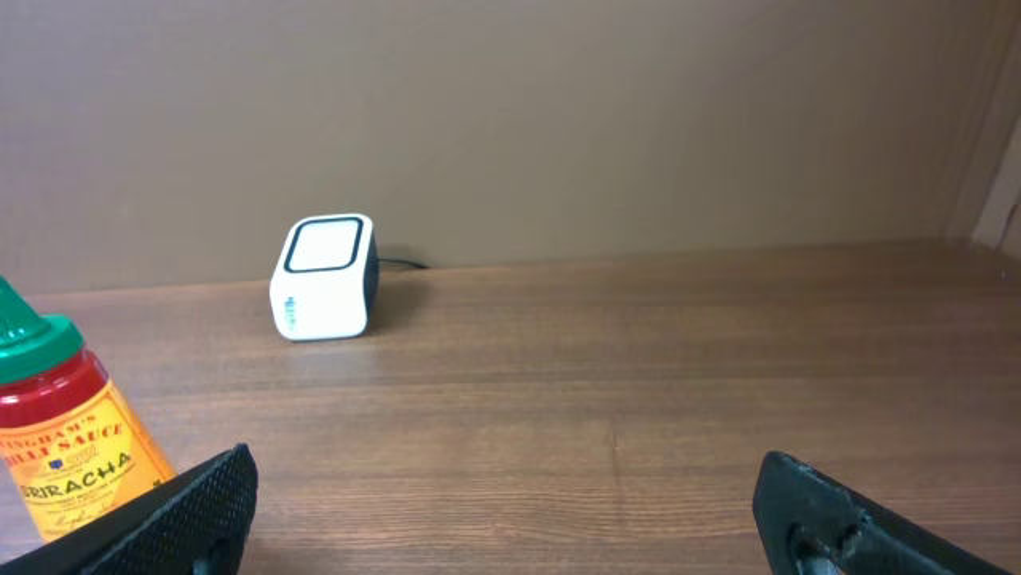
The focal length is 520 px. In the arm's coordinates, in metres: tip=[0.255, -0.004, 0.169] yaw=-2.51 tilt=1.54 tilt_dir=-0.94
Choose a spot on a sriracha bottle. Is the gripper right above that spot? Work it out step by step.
Sriracha bottle: at (64, 448)
Spot straight below the gripper: below the image
Error right in the image ≈ -0.202 m
Error up in the image ≈ 0.102 m
Image right, in the arm's axes = (cos(yaw), sin(yaw)) = (cos(-2.51), sin(-2.51)) = (-0.807, -0.590)
Image up, in the arm's axes = (-sin(yaw), cos(yaw)) = (0.590, -0.807)
Move = error right · image right + error up · image up = -0.202 · (-0.807, -0.590) + 0.102 · (0.590, -0.807) = (0.223, 0.037) m
Target = tip + move = (0.255, -0.004) + (0.223, 0.037) = (0.478, 0.033) m
Length of the move = √(0.223² + 0.037²) = 0.226 m
Lined up (within 0.02 m)? 0.226 ≥ 0.02, so no
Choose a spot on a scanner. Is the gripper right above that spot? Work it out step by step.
Scanner: at (323, 277)
Spot straight below the gripper: below the image
Error right in the image ≈ -0.183 m
Error up in the image ≈ 0.373 m
Image right, in the arm's axes = (cos(yaw), sin(yaw)) = (cos(-2.51), sin(-2.51)) = (-0.807, -0.590)
Image up, in the arm's axes = (-sin(yaw), cos(yaw)) = (0.590, -0.807)
Move = error right · image right + error up · image up = -0.183 · (-0.807, -0.590) + 0.373 · (0.590, -0.807) = (0.368, -0.193) m
Target = tip + move = (0.255, -0.004) + (0.368, -0.193) = (0.623, -0.197) m
Length of the move = √(0.368² + (-0.193)²) = 0.416 m
Lined up (within 0.02 m)? 0.416 ≥ 0.02, so no
